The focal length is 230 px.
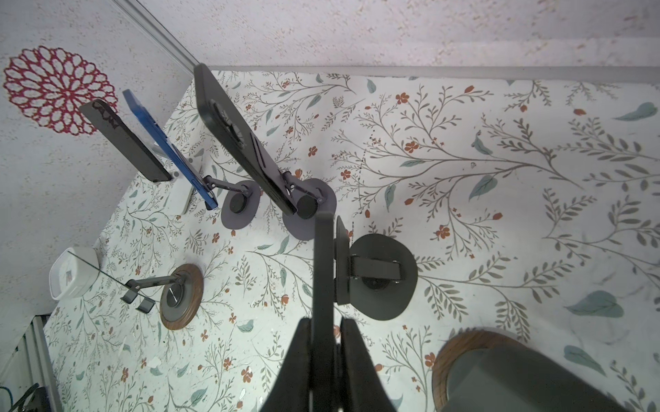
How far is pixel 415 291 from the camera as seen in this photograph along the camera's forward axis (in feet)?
0.776

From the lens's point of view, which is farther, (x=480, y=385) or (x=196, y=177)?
(x=196, y=177)

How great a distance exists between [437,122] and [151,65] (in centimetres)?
74.5

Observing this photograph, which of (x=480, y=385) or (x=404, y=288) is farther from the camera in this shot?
(x=404, y=288)

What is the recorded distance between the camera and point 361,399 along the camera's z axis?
0.059 m

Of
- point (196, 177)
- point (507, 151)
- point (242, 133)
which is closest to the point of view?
point (242, 133)

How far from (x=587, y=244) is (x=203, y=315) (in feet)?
1.480

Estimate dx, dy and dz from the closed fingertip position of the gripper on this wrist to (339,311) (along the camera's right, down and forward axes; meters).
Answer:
(0.014, 0.067, 0.168)

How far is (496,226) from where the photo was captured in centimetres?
22.6

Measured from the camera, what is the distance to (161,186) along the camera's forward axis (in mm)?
529

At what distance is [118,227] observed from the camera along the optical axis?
1.812 ft

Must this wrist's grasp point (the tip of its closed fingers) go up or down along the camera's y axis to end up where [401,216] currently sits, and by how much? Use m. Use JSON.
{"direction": "up", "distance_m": 0.035}

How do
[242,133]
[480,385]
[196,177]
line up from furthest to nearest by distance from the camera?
[196,177] → [242,133] → [480,385]

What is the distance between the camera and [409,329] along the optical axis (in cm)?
22.8

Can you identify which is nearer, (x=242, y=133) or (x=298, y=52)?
(x=242, y=133)

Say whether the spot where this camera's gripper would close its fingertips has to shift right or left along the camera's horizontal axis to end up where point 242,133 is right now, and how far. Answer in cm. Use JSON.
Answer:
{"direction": "left", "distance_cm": 7.0}

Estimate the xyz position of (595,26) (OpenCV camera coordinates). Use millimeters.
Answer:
(272, -165, 233)

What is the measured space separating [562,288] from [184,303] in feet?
1.497

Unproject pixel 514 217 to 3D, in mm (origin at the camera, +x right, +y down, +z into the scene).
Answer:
(180, 14, 222)

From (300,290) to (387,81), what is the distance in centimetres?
30.4

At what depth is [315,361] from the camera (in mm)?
73

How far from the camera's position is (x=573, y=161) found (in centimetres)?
21.6

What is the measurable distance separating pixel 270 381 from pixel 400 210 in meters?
0.242

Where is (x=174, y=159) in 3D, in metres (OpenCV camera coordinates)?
(-0.170, -0.043, 0.256)

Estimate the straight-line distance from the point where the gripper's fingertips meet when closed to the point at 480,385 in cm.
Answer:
9.1

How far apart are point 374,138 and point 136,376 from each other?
505 mm

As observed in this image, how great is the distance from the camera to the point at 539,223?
21.2 centimetres
